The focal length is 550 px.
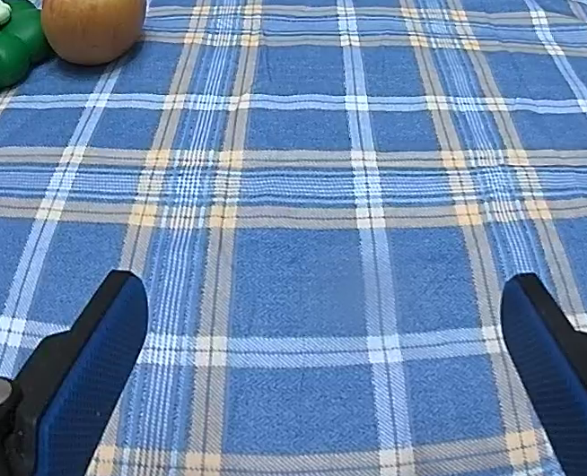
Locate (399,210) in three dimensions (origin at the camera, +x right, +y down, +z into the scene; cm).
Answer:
(4.9, -1.2, 25.4)

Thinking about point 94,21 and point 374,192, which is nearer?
point 374,192

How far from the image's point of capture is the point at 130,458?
0.179 metres

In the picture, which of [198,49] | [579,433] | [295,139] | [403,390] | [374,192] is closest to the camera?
[579,433]

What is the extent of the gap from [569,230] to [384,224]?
92mm

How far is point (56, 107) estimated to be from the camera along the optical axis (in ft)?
0.977

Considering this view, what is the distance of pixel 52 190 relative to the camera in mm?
256

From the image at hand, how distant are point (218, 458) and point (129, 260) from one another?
3.74 inches

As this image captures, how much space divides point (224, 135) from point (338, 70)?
0.089 metres

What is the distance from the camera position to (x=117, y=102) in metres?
0.301

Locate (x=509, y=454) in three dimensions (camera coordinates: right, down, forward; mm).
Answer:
(76, 82, 180)

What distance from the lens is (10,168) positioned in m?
0.265

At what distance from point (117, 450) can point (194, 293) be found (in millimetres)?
73

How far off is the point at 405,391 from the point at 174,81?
0.723 ft

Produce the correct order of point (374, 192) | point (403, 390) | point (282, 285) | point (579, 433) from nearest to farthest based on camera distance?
point (579, 433)
point (403, 390)
point (282, 285)
point (374, 192)

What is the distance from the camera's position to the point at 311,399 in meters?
0.197

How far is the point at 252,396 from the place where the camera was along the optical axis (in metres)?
0.196

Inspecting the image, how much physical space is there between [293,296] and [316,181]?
66 millimetres

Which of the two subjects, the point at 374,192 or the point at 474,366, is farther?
the point at 374,192

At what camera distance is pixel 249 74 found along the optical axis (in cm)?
31.9

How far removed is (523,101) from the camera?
1.008ft

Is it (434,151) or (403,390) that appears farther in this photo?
(434,151)

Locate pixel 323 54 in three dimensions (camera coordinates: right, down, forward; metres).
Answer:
(0.019, -0.116, 0.335)
